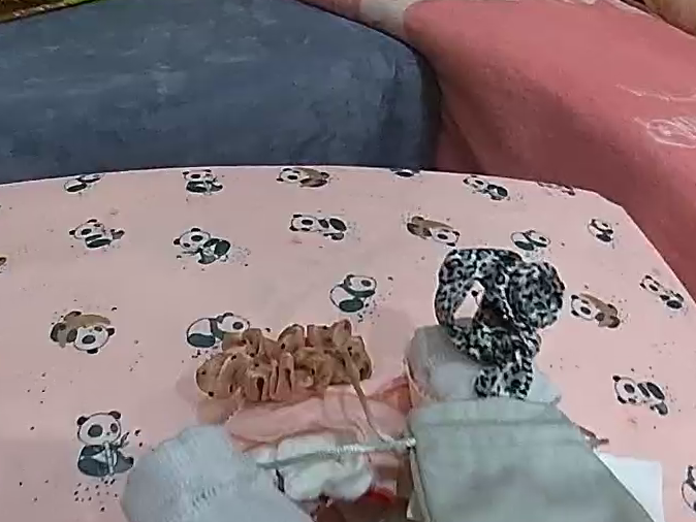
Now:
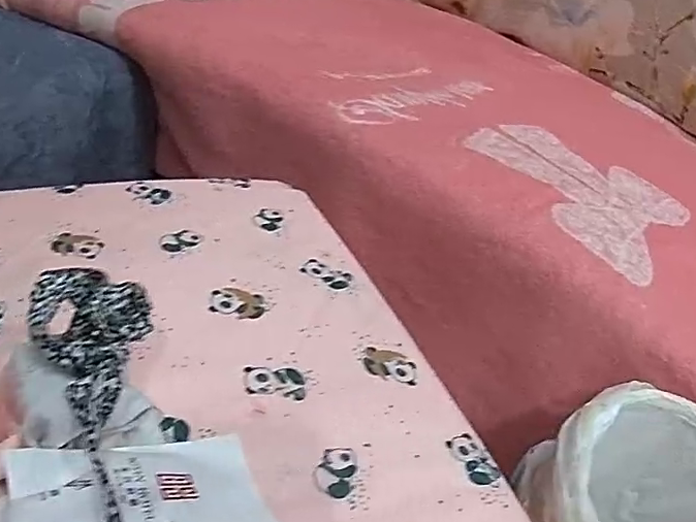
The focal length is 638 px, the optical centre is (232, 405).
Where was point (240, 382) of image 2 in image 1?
[611, 389]
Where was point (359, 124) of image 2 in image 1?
[668, 145]
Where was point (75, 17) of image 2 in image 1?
[357, 4]
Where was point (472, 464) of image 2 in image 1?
out of view
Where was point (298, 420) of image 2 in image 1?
[664, 434]
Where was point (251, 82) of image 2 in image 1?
[556, 88]
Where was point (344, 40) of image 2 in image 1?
[625, 57]
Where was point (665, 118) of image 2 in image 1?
out of view
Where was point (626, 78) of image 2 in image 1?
out of view
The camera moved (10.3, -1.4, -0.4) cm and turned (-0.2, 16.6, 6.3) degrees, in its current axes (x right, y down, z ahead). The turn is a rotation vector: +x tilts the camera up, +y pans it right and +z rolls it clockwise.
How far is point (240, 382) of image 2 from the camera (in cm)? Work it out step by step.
Same point in image 1: (611, 389)
Lens distortion: too large to triangulate
Depth ~ 34.7 cm
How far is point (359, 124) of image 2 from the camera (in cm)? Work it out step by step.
Same point in image 1: (668, 145)
Lens distortion: too large to triangulate
Depth ~ 51.4 cm
